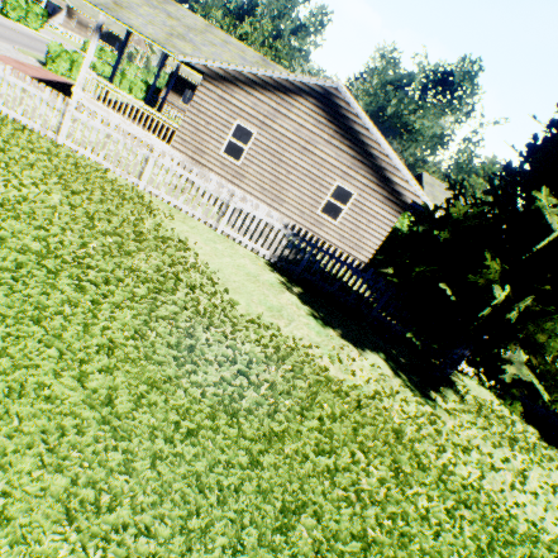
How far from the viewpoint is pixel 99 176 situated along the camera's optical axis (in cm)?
967

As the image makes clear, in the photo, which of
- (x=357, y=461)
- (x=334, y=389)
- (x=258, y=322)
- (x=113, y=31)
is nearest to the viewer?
(x=357, y=461)

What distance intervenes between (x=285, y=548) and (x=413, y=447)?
11.8ft

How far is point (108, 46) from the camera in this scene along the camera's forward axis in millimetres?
70633

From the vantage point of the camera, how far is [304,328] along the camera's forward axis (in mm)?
8592

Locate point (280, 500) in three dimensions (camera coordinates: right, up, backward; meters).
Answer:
(0.00, -2.24, -4.08)

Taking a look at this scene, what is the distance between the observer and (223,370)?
5.54m

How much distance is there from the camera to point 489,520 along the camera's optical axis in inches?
238

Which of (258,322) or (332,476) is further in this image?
(258,322)

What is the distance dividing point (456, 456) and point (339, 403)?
8.20 feet

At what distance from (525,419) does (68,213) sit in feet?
41.3

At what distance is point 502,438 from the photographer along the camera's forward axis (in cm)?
937

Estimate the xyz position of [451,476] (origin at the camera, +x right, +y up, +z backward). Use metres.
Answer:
(2.70, -3.14, -6.67)

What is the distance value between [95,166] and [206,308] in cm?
621

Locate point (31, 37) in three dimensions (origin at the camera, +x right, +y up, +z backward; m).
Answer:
(-24.85, 24.15, -38.69)

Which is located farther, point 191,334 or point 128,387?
point 191,334

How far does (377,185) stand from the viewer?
57.9ft

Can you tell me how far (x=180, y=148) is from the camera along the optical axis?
17813 millimetres

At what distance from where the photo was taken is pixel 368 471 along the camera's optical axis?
5.37m

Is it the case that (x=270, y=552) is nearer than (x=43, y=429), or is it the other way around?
(x=43, y=429)

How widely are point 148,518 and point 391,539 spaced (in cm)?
284

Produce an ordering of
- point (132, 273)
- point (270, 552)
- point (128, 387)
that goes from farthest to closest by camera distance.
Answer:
point (132, 273) → point (128, 387) → point (270, 552)

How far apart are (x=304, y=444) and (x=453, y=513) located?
7.85 ft
